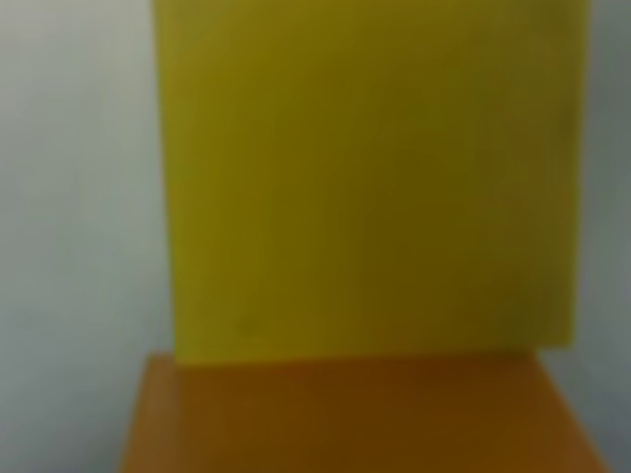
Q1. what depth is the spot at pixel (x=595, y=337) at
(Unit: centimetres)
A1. That's 16.4 centimetres.

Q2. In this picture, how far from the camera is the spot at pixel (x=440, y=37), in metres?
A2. 0.117 metres, roughly.

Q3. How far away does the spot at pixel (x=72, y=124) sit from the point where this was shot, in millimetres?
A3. That's 144 millimetres.

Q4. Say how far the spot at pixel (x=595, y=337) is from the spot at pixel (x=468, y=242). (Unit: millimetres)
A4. Around 49 millimetres.

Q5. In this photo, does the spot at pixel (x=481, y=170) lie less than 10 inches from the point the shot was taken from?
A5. Yes.

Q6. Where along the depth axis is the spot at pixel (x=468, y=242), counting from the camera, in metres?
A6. Depth: 0.124 metres.

